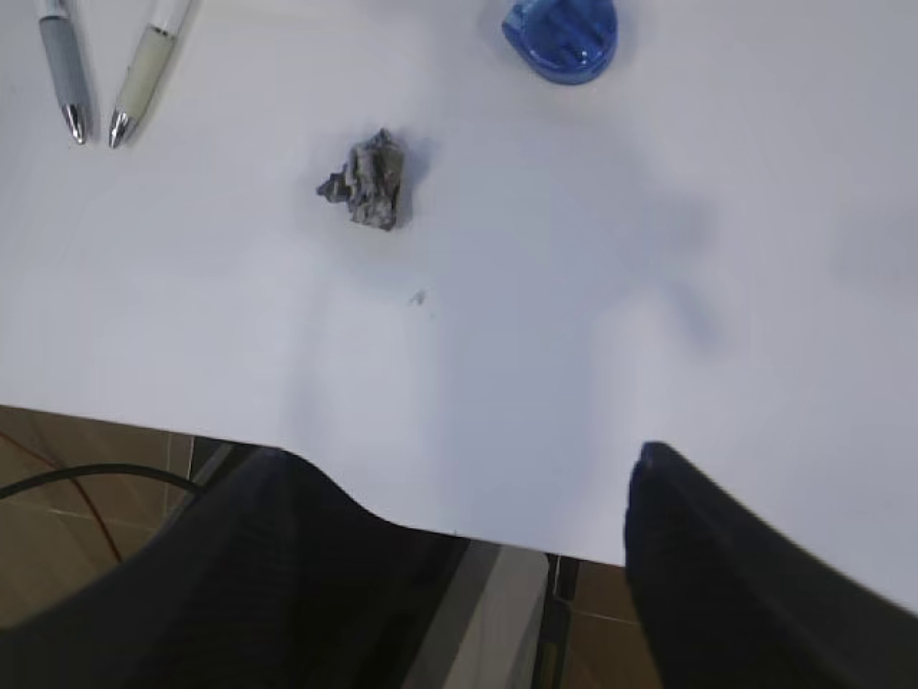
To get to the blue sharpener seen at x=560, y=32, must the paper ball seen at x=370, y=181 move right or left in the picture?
right
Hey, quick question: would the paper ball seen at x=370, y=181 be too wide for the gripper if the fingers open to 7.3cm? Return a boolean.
False
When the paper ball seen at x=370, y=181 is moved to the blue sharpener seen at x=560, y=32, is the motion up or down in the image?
up
